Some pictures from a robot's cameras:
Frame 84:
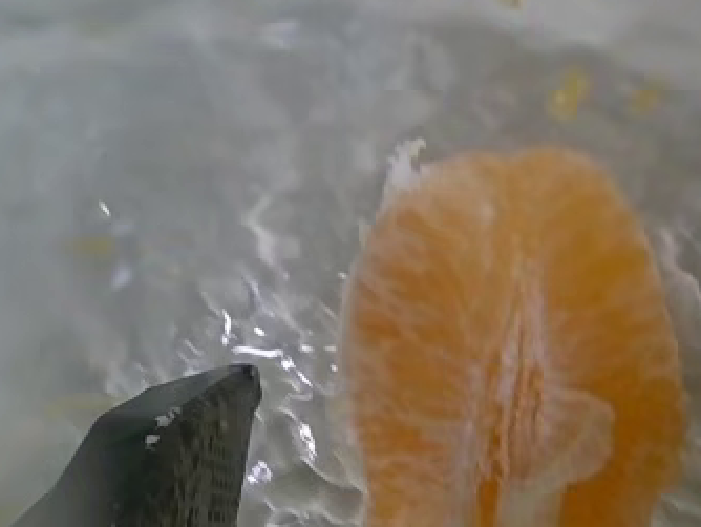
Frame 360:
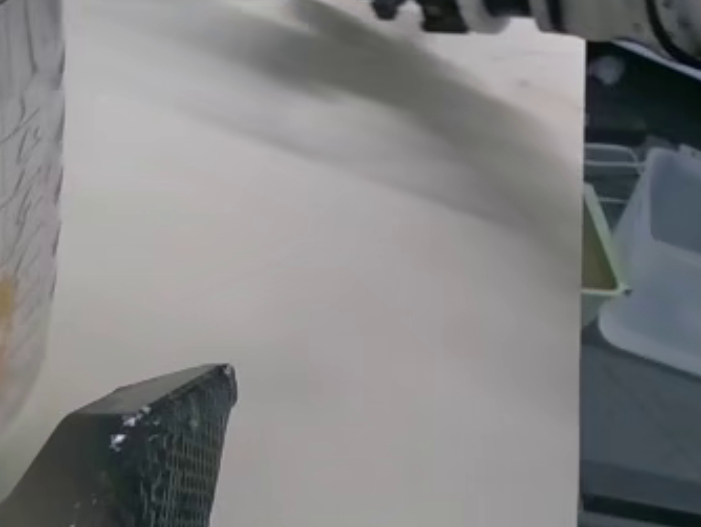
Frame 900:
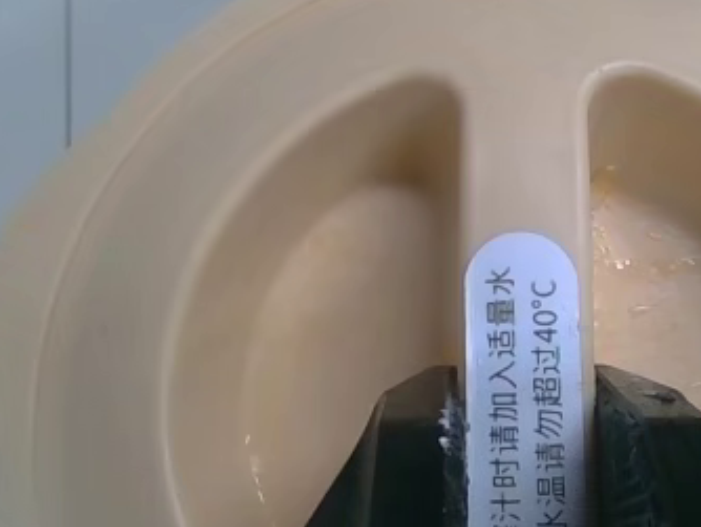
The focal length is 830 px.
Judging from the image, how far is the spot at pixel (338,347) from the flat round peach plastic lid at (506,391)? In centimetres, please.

3.0 centimetres

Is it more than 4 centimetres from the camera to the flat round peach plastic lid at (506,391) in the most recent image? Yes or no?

yes

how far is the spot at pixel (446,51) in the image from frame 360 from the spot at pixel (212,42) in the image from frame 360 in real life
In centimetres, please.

13.7 centimetres

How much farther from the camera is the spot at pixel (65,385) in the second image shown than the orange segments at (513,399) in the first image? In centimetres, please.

19.2 centimetres

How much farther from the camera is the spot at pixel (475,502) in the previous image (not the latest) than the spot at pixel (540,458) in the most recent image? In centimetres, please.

19.3 centimetres

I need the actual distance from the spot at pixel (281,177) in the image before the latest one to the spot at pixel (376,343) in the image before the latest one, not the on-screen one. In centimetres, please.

9.9 centimetres

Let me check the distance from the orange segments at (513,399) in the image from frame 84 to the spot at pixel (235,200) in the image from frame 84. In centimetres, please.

5.2 centimetres

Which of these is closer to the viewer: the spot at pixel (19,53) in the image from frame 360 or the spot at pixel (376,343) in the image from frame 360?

the spot at pixel (19,53) in the image from frame 360

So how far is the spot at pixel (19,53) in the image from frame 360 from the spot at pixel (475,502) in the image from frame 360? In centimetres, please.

19.8 centimetres

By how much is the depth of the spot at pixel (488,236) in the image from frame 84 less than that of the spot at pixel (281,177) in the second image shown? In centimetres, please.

28.7 centimetres

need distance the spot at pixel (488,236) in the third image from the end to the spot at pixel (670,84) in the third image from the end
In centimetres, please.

3.3 centimetres

